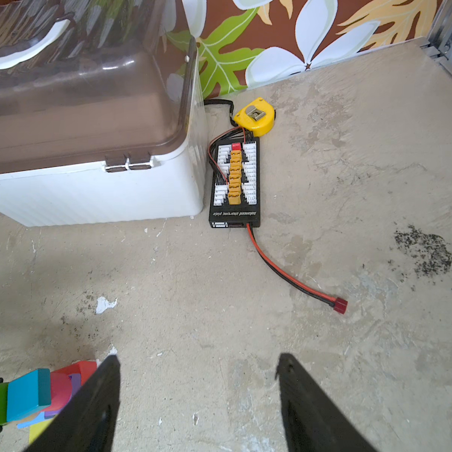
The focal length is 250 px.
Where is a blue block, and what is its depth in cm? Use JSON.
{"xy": [28, 391], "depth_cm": 21.9}
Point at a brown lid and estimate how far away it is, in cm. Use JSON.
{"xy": [33, 85], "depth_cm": 20.7}
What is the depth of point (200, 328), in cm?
29.7
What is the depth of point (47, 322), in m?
0.35
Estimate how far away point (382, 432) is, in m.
0.22
